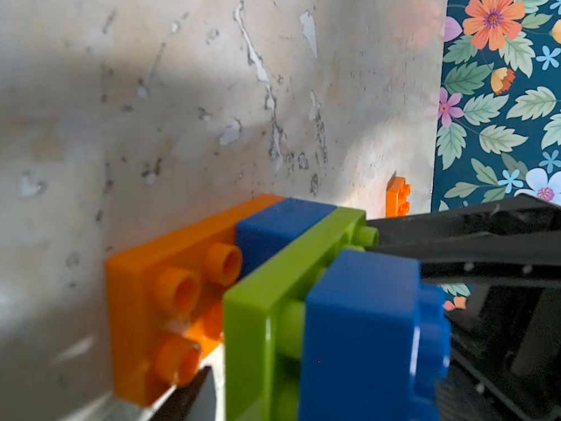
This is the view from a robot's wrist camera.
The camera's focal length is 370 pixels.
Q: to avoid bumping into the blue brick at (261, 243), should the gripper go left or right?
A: Right
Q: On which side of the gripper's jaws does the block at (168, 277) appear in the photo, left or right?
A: Left
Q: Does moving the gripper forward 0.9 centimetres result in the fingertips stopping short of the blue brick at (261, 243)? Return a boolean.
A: True
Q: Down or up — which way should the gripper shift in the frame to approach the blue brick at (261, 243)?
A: Up
